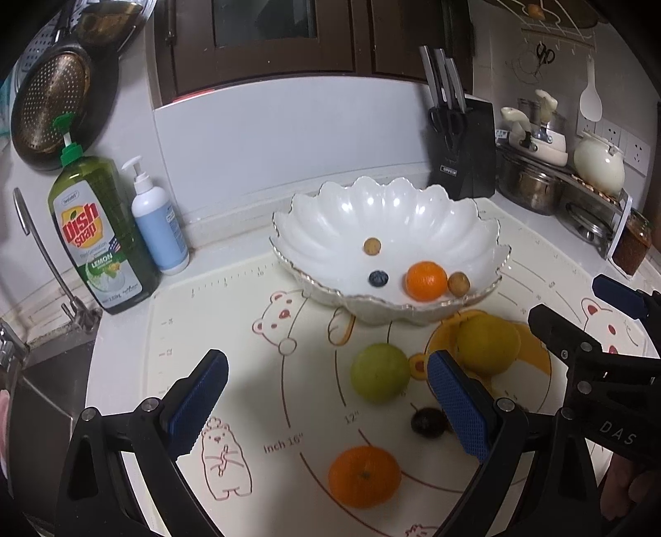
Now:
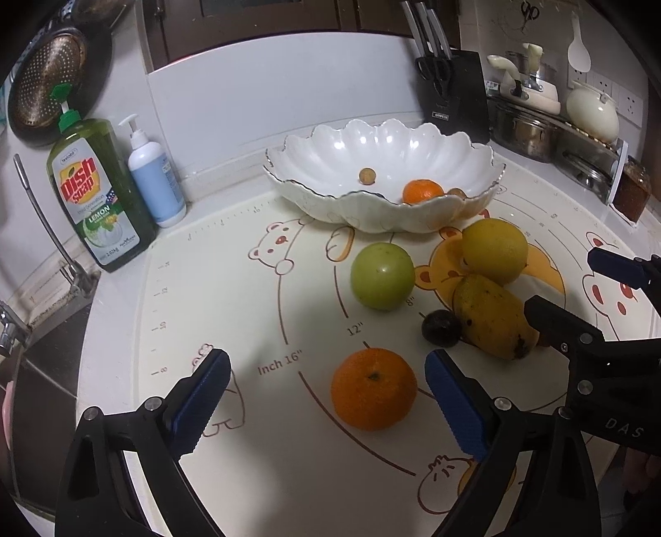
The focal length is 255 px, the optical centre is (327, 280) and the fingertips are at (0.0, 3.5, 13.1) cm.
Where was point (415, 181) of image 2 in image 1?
[419, 265]
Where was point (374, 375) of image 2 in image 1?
[365, 474]
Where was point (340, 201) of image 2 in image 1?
[345, 299]
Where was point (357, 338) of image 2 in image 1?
[353, 427]
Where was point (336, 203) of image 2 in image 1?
[341, 299]
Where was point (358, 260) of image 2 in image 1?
[358, 359]
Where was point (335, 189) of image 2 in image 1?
[340, 260]
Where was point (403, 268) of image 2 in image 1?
[399, 368]
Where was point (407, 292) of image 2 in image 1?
[402, 386]
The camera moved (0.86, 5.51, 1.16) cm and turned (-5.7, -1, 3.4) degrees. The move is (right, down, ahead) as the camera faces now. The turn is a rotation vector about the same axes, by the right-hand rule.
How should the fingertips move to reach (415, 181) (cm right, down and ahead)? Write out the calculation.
Match in image 1: (419, 265)
Lens distortion: too large to triangulate
Depth by eye: about 23.6 cm
Right of the camera: about 9.0 cm
Down from the camera: about -10.1 cm
From the fingertips = (right, down, depth) - fingertips = (9.0, -10.1, 23.6) - (0.0, 3.5, 13.1) = (9.0, -13.6, 10.5) cm
Is that point where the fingertips would close? no
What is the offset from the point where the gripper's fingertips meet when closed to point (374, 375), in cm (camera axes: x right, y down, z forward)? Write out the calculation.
Match in image 1: (365, 474)
Lens distortion: too large to triangulate
Depth by eye: about 11.9 cm
Right of the camera: about 2.3 cm
Down from the camera: about 4.7 cm
From the fingertips = (right, down, depth) - fingertips = (2.3, 4.7, 11.9) - (0.0, 3.5, 13.1) = (2.3, 1.2, -1.2) cm
Is that point where the fingertips would close? maybe
